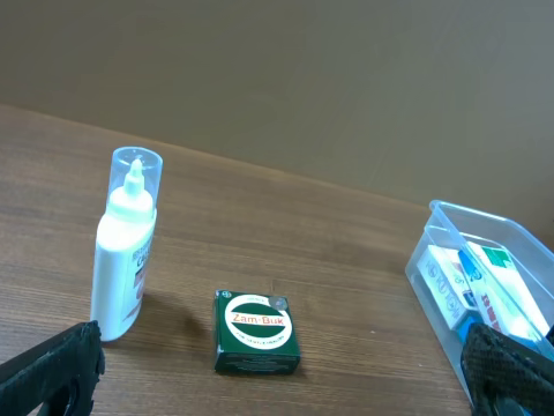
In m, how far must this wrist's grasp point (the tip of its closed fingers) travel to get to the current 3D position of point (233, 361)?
0.201

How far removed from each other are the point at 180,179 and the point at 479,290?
38.3cm

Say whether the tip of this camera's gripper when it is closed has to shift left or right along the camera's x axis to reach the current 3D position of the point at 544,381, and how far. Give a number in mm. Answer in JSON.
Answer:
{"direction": "right", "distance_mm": 47}

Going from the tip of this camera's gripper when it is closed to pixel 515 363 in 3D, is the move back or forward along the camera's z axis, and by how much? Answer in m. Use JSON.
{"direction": "back", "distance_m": 0.022}

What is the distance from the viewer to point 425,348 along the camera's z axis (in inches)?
14.40

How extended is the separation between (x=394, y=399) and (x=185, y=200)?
1.044 feet

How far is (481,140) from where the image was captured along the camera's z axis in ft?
2.057

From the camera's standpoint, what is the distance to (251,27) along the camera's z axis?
20.67 inches

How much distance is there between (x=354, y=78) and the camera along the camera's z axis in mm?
566

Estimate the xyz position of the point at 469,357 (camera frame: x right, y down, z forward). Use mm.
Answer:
(48, 37, 91)

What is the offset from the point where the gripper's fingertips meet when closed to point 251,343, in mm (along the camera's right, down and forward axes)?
(-21, 68, 186)

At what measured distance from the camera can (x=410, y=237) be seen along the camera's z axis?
564 mm

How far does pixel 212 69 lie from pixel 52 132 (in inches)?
9.49

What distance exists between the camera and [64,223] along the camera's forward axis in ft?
1.226

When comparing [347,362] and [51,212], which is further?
[51,212]

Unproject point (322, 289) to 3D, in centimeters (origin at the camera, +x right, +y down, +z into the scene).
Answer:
(4.9, 8.7, 40.1)

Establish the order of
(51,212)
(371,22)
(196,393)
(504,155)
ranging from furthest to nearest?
(504,155), (371,22), (51,212), (196,393)

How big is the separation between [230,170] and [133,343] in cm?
34.5

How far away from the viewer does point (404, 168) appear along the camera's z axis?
25.53 inches

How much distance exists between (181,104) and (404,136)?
1.188ft

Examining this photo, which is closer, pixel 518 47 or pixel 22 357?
pixel 22 357

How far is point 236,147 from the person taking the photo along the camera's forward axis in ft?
2.019

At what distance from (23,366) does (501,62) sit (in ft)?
2.221

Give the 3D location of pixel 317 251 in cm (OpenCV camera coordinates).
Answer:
(5.1, 5.3, 46.1)

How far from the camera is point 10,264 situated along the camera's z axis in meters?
0.311

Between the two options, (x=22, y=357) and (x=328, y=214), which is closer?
(x=22, y=357)

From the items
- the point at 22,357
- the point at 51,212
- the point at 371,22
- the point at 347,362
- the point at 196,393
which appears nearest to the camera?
the point at 22,357
